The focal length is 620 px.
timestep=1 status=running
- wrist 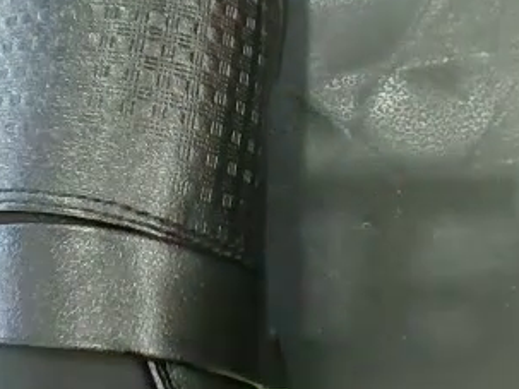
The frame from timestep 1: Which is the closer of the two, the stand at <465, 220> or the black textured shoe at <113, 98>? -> black textured shoe
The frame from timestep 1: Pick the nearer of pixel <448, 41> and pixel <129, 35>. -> pixel <129, 35>
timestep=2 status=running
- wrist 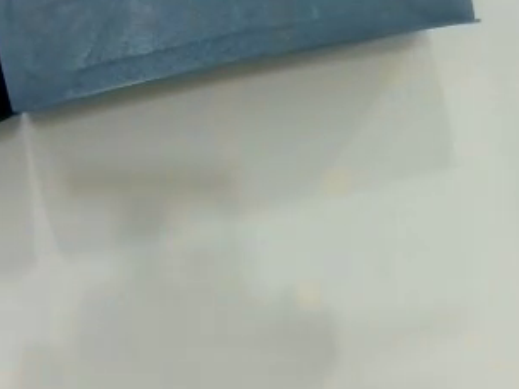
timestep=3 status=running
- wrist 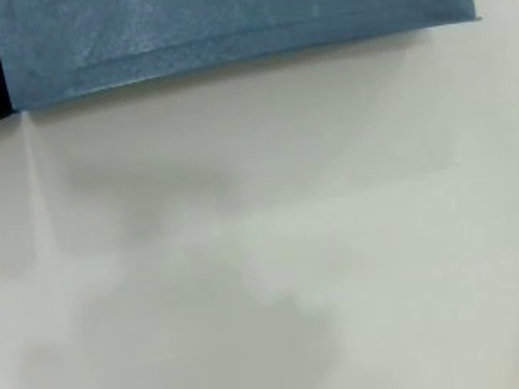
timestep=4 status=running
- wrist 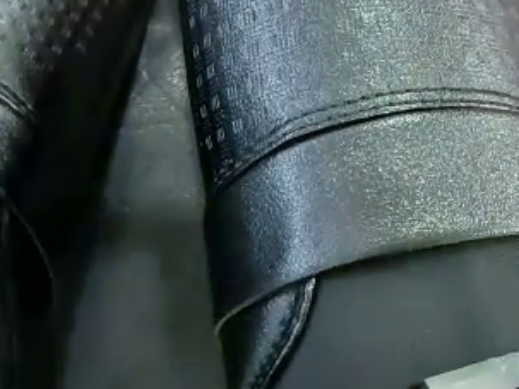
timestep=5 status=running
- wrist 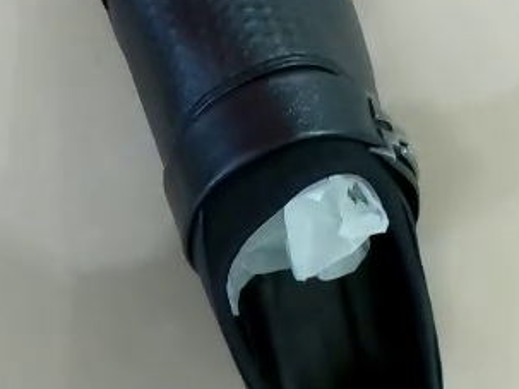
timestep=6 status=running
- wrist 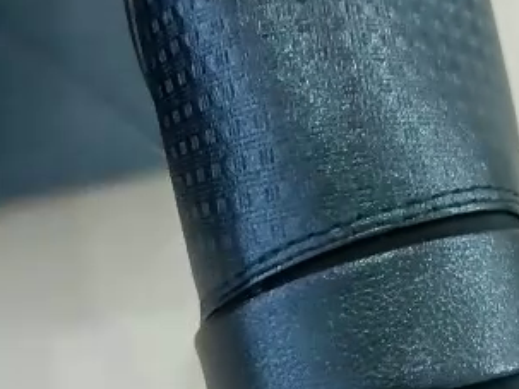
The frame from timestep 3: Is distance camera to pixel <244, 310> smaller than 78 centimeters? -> Yes.
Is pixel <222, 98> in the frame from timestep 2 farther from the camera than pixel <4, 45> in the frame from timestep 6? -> Yes.
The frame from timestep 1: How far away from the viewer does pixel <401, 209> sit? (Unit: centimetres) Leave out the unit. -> 20
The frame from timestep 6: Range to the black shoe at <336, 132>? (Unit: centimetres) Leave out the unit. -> 9
